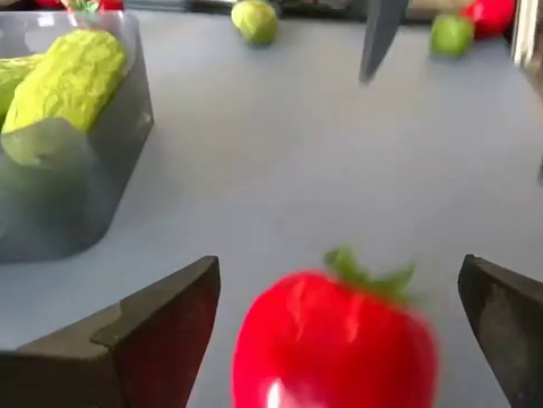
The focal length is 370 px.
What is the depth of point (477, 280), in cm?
9.6
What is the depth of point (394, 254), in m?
0.211
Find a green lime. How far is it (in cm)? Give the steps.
Location: (454, 27)
Opposite edges: (431, 32), (471, 38)
Size in pixels = √((471 − 431)² + (38 − 32)²) = 40 px
Physical size ≈ 4.8 cm
Depth = focal length × physical size / size in pixels = 370 × 4.8 / 40 = 44.4 cm
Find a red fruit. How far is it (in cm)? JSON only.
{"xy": [335, 350], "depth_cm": 9.3}
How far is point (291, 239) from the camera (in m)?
0.218
